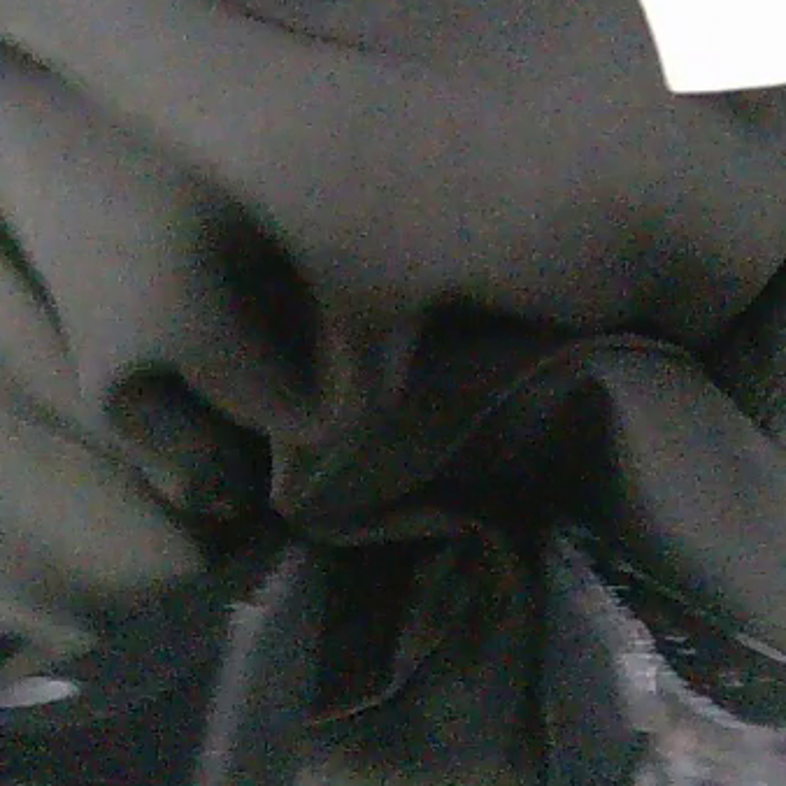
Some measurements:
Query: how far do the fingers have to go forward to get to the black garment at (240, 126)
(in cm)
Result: 0.5 cm
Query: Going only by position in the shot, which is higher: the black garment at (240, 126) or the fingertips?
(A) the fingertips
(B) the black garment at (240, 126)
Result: (B) the black garment at (240, 126)
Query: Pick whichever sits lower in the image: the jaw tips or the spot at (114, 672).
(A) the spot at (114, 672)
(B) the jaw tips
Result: (A) the spot at (114, 672)
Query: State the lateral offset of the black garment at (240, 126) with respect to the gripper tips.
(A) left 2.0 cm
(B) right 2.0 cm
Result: (A) left 2.0 cm
